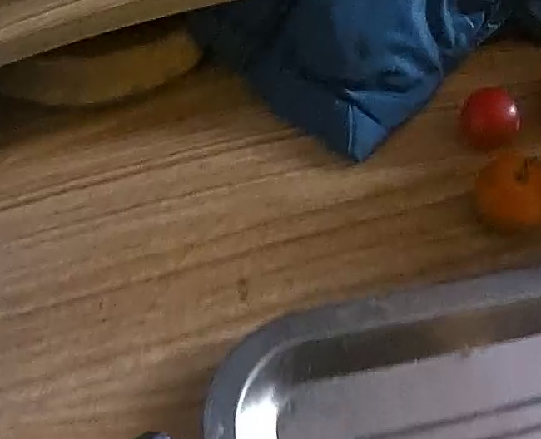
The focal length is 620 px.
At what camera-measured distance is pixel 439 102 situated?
0.827 feet

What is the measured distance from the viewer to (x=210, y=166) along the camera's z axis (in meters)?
0.250

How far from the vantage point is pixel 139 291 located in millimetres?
226

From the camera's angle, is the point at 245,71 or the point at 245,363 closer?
the point at 245,363

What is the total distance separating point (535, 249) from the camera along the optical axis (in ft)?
0.702

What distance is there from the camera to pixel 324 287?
21.8 cm

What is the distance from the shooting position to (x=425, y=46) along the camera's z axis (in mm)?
238

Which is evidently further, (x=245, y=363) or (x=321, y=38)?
(x=321, y=38)

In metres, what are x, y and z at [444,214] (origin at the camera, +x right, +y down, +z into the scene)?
(0.065, -0.003, 0.226)

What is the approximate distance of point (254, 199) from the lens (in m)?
0.239

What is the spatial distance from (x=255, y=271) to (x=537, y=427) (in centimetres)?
11.4

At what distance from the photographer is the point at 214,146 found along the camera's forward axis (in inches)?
10.04

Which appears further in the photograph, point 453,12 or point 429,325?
point 453,12

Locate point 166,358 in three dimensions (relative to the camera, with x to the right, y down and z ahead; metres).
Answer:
(-0.038, 0.048, 0.212)

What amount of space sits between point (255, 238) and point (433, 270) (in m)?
0.067

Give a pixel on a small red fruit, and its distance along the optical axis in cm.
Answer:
(489, 118), 22.5 cm

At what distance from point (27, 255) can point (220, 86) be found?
0.361 ft

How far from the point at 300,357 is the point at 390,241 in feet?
0.191

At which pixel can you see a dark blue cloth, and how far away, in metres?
[357, 62], 0.234 metres
